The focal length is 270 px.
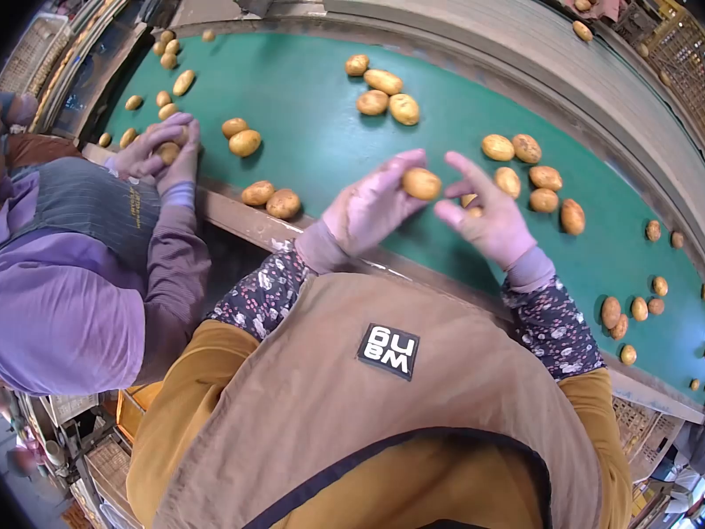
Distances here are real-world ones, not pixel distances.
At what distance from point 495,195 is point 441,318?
0.480 ft

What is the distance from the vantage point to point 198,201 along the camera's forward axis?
1.323 feet

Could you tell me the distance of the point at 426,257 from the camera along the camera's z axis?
40.1 centimetres

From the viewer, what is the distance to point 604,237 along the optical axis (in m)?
0.347

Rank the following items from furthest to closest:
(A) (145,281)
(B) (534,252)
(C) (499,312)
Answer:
(C) (499,312), (A) (145,281), (B) (534,252)

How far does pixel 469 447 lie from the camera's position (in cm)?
12.5

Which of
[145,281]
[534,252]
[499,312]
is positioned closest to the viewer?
[534,252]

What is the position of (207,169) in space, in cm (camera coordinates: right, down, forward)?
(-28.1, -18.4, 44.9)

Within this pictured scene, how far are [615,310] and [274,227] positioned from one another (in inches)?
24.03

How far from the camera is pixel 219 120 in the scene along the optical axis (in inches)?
17.06

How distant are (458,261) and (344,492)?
1.180 ft

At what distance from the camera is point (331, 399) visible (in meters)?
0.142

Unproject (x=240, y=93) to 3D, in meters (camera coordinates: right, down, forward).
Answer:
(-0.221, -0.332, 0.423)

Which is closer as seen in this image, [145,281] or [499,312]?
[145,281]

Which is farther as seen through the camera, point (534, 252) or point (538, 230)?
point (538, 230)

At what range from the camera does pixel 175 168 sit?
1.066 feet

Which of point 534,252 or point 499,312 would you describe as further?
point 499,312

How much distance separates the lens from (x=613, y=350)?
1.128 ft

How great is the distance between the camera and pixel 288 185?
16.96 inches

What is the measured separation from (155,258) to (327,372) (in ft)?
0.930

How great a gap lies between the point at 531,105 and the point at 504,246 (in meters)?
0.338

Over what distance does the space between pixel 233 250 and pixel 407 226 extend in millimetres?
337

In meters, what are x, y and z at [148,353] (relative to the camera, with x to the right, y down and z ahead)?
(-0.212, 0.090, 0.213)
